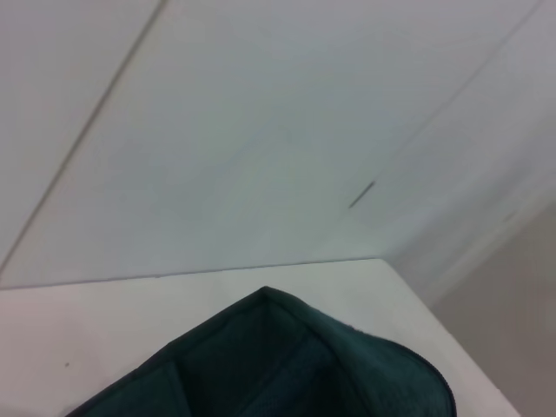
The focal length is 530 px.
From this vantage point, how far off is pixel (x=19, y=362)?
About 0.343 metres
From this vantage point, how far off is pixel (x=203, y=234)?
About 0.478 metres
From this vantage point, how far off is pixel (x=497, y=190)?
About 0.948 metres
From this vantage point, how far off is pixel (x=432, y=237)?
About 0.949 metres
From this vantage point, how far off is pixel (x=395, y=274)?
About 0.860 metres
From this vantage point, how far off is pixel (x=160, y=12)?
About 0.276 metres
Kindly provide the distance between pixel (x=203, y=234) and pixel (x=19, y=362).
About 0.184 metres
Report the depth value at pixel (x=512, y=205).
About 1.123 metres
